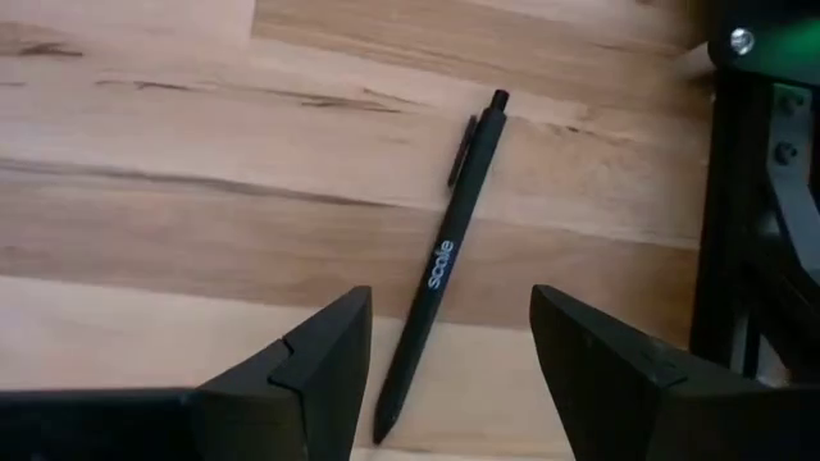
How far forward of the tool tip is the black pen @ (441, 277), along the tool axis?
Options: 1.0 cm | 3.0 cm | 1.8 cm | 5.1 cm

5.1 cm

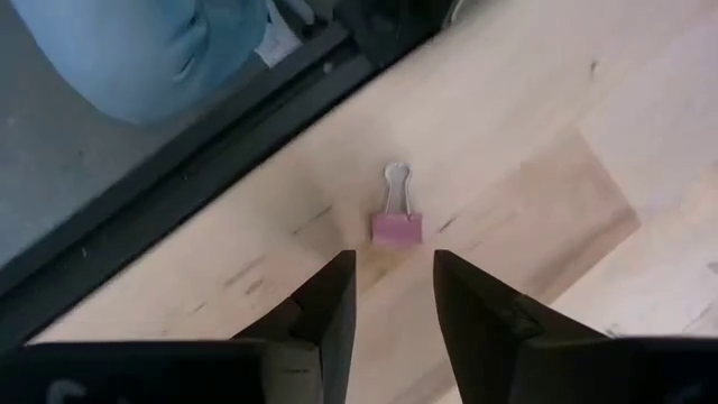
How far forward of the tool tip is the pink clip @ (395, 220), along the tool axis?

0.8 cm

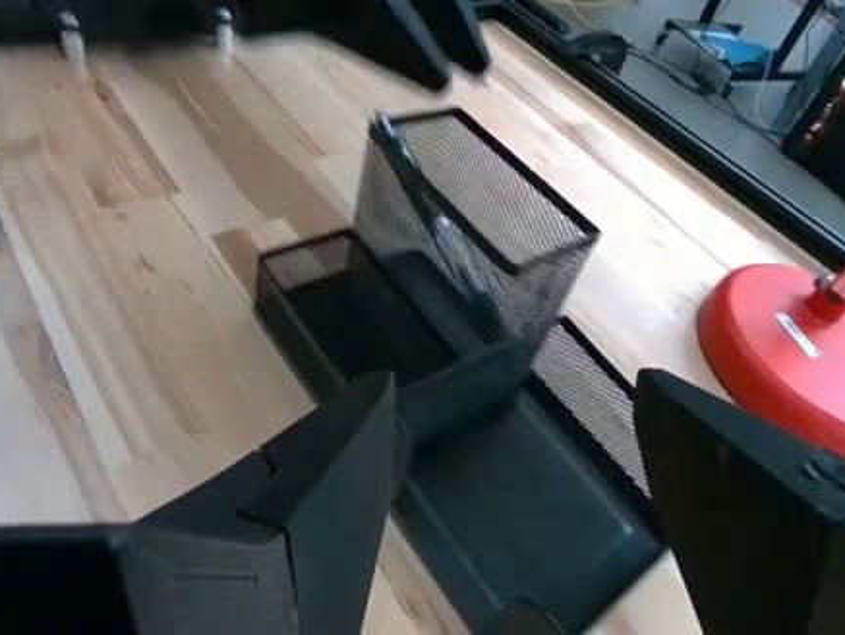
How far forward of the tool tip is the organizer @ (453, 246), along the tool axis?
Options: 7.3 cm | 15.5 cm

15.5 cm

